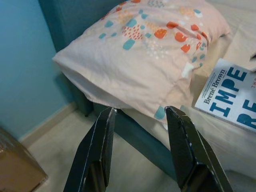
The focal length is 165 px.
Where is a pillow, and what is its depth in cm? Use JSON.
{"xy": [144, 48], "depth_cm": 41.3}
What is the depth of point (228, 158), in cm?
41.6
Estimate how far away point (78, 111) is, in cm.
89.2
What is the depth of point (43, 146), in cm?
79.0
